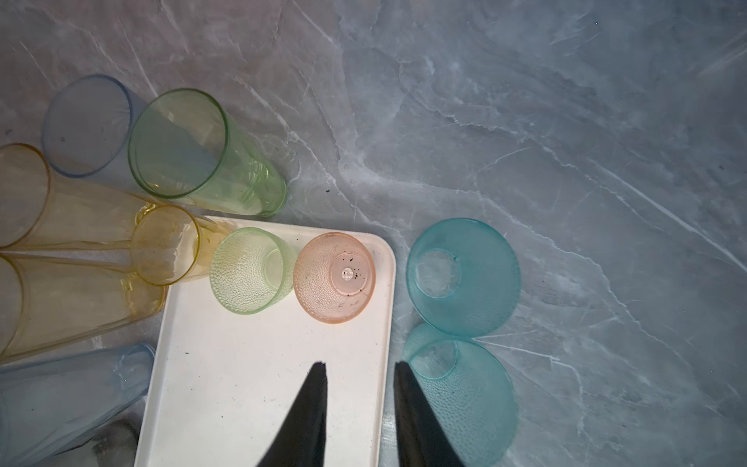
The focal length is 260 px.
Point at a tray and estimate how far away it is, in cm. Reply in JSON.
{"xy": [232, 367], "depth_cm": 30.7}
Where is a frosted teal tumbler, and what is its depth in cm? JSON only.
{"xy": [463, 265], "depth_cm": 18.9}
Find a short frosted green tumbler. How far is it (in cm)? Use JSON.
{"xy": [239, 257], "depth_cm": 24.5}
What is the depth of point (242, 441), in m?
0.295
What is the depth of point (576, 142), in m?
0.303
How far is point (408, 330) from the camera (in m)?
0.294
